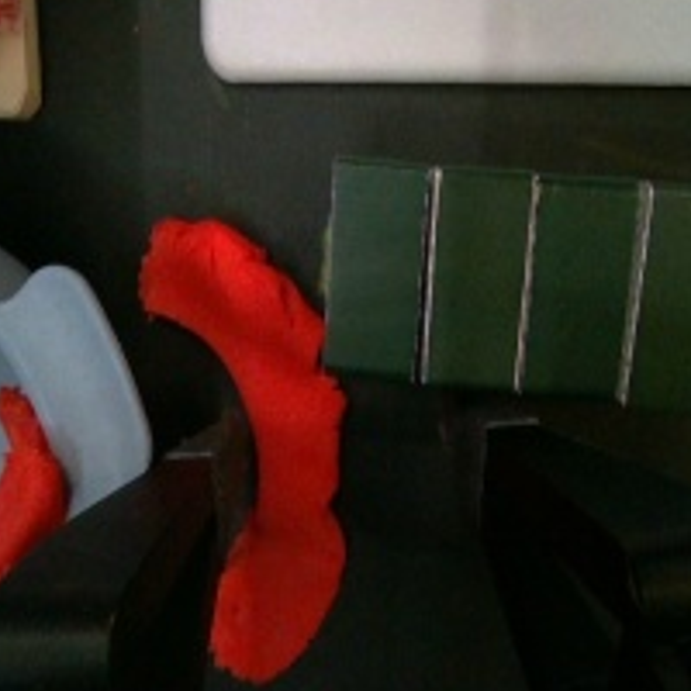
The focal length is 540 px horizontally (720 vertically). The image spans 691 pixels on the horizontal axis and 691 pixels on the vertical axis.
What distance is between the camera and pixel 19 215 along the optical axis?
15.1 cm

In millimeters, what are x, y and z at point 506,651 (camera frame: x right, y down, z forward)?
(47, 68, 160)

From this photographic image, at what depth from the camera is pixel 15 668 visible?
68 millimetres

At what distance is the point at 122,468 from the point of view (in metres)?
0.112

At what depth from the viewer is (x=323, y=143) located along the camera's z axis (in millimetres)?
142

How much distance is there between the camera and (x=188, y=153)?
14.5cm

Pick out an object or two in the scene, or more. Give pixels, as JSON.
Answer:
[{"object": "curved red dough strip", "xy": [264, 447]}]

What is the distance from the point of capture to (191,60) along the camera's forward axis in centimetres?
14.1

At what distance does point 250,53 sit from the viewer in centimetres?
13.6

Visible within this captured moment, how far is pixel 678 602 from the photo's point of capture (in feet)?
0.237
